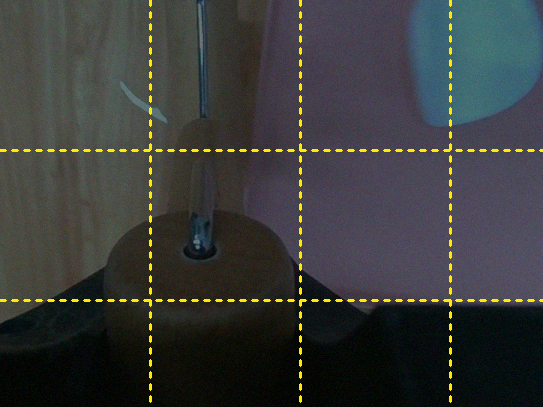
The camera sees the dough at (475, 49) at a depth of 25.1 centimetres.
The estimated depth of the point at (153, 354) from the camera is 7.1 centimetres.
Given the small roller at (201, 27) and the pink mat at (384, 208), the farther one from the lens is the pink mat.
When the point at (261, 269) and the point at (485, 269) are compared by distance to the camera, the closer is the point at (261, 269).
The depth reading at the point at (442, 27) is 24.7 centimetres.
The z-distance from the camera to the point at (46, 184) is 28.3 centimetres.
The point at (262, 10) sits 24.7 centimetres from the camera.
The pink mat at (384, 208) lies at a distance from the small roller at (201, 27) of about 16.2 centimetres.
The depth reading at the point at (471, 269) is 30.6 centimetres.
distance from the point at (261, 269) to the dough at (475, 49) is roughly 22.2 centimetres
